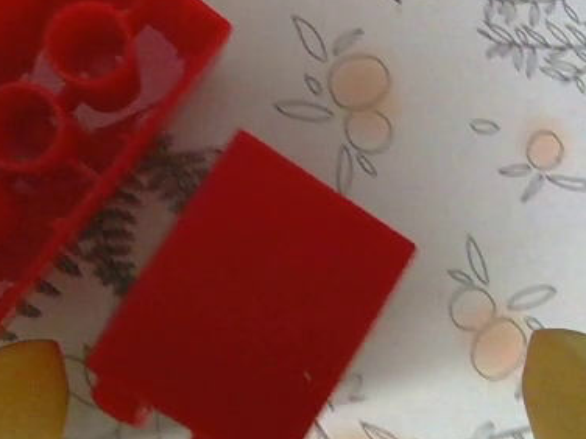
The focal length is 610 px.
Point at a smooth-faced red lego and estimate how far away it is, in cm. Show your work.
Location: (254, 291)
Edges: (152, 258), (343, 373)
Apparent size = sqrt((343 - 152)^2 + (373 - 258)^2) = 223 px
True size: about 3.2 cm
Depth = focal length * true size / apparent size = 610 * 3.2 / 223 = 8.8 cm
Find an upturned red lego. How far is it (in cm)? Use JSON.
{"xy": [14, 175], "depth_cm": 8.4}
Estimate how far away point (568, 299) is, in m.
0.127
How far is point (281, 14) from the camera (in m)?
0.121
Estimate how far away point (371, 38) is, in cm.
12.4
